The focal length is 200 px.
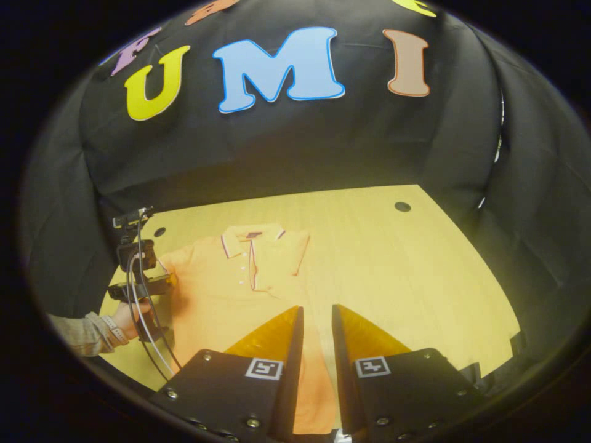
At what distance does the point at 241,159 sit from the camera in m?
0.59

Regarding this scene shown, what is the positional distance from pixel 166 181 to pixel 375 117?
769 millimetres

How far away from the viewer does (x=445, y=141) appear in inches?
18.89

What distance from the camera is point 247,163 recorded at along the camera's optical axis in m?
0.60

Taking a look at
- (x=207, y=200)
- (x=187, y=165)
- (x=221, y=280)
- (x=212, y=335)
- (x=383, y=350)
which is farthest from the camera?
(x=207, y=200)

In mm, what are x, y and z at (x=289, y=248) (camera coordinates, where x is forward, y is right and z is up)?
(487, -15, -76)

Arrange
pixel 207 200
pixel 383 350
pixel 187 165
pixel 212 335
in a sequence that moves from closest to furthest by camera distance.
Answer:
pixel 383 350 < pixel 212 335 < pixel 187 165 < pixel 207 200

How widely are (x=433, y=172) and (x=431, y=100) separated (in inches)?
12.27

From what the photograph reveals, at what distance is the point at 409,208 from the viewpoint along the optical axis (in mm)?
556

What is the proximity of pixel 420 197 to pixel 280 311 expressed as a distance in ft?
2.03

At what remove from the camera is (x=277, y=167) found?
2.031ft

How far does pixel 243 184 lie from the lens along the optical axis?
66.2 centimetres

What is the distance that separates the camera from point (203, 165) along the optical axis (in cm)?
59.0

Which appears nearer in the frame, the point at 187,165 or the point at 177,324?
the point at 177,324

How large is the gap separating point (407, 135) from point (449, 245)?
1.383ft

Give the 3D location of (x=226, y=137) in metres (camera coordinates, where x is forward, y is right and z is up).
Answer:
(0.526, -0.217, 0.289)

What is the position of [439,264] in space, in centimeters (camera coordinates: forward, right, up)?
(35.7, 33.0, -11.4)

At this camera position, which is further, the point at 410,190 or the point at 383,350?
the point at 410,190

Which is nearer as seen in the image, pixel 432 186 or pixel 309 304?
pixel 309 304

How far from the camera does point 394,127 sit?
50.1cm

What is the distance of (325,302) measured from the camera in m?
0.35

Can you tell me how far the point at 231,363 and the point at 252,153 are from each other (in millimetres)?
610

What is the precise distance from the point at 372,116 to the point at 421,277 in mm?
519
